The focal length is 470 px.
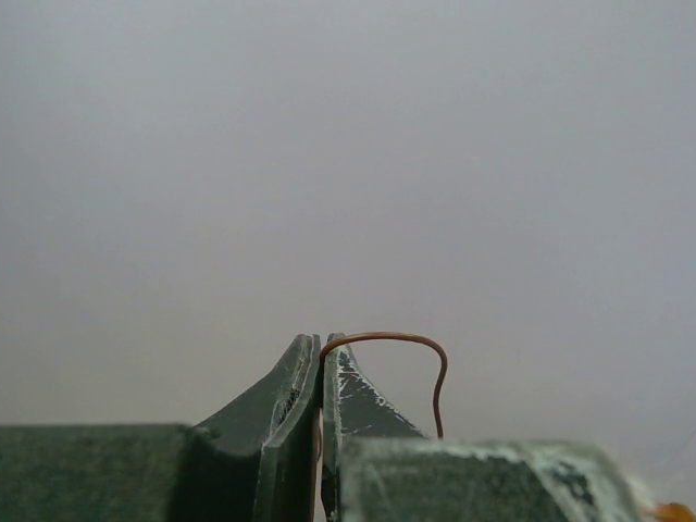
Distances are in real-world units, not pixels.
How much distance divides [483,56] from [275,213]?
291 millimetres

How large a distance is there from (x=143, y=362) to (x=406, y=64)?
50.4 centimetres

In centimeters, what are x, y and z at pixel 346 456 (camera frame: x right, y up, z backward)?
(0.0, -1.3, -3.2)

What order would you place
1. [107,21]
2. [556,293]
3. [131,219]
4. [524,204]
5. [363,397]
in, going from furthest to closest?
[556,293], [524,204], [131,219], [107,21], [363,397]

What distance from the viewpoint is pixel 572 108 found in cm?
54.1

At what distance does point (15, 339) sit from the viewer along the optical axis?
23.48 inches

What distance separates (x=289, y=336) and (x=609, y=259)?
1.474 feet

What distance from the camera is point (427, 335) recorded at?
658mm

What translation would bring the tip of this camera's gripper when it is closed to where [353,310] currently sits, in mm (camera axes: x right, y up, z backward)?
(16, -40, -480)

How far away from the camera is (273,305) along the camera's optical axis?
0.61m

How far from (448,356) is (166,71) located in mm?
511

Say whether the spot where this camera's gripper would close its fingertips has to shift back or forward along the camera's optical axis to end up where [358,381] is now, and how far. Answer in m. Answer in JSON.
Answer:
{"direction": "back", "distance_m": 0.049}

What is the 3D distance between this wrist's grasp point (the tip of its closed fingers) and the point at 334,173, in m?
0.42

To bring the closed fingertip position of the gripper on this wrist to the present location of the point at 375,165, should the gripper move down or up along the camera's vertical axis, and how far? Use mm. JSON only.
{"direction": "up", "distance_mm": 137}

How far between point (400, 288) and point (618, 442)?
51.8 centimetres

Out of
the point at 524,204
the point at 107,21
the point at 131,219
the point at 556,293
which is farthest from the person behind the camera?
the point at 556,293

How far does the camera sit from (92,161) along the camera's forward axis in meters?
0.51

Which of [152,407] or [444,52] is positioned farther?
[152,407]

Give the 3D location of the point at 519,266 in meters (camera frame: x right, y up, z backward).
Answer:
(0.229, -0.008, -0.624)

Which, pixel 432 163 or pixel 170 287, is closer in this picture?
pixel 432 163

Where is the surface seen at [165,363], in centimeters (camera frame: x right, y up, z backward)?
(-24.9, -14.0, -63.5)

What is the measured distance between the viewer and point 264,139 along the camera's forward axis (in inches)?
20.52

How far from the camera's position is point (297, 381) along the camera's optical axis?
10.0cm

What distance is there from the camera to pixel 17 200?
523 millimetres

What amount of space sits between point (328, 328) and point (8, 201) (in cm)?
40.7

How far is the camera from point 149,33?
467mm

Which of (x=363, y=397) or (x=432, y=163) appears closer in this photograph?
(x=363, y=397)
